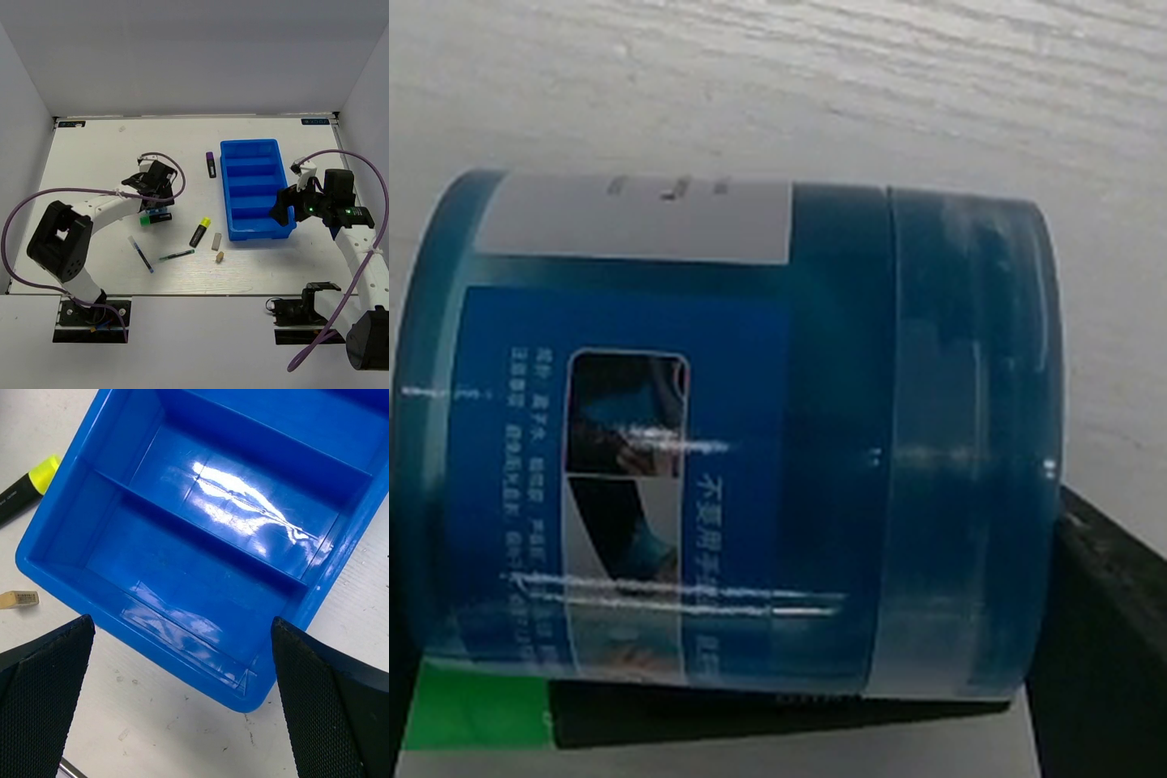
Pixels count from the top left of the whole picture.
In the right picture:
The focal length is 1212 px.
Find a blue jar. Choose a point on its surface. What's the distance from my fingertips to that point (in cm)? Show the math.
Where the fingertips would meet: at (721, 504), depth ≈ 14.9 cm
Blue jar: at (728, 434), depth ≈ 12.9 cm
Ahead = object depth - fingertip depth = 12.9 - 14.9 = -2.0 cm
Right of the fingertips ≈ 0.1 cm
Down from the fingertips ≈ -1.0 cm
Straight-line distance = √(ahead² + right² + down²) = √((-2.0)² + 0.1² + (-1.0)²) = 2.2 cm
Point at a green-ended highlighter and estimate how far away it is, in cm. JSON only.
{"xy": [482, 705], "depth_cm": 18.9}
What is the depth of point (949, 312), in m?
0.134
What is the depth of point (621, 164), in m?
0.184
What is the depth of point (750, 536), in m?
0.130
